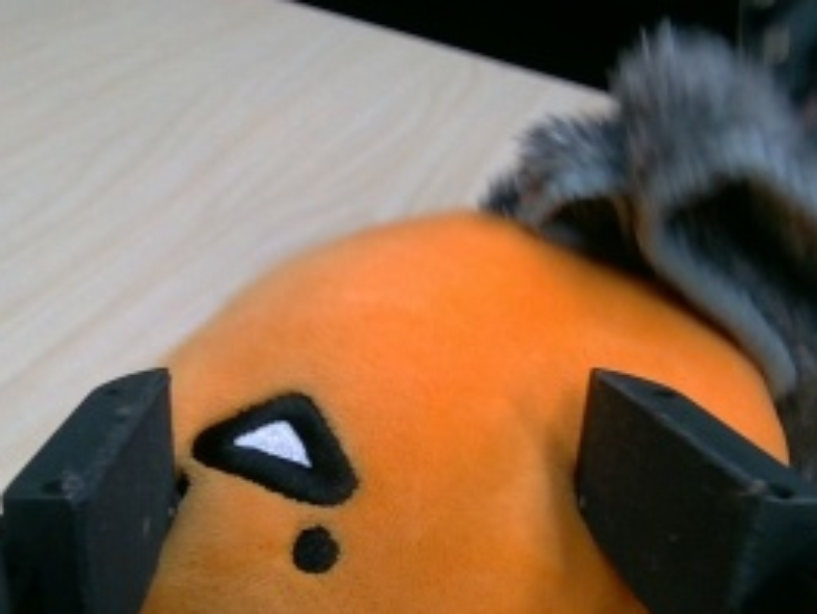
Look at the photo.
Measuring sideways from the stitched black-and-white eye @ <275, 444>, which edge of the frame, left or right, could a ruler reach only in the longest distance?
right
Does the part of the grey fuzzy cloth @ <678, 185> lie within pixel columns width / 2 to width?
yes
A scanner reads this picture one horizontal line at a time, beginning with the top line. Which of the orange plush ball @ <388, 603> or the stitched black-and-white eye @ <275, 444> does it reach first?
the stitched black-and-white eye
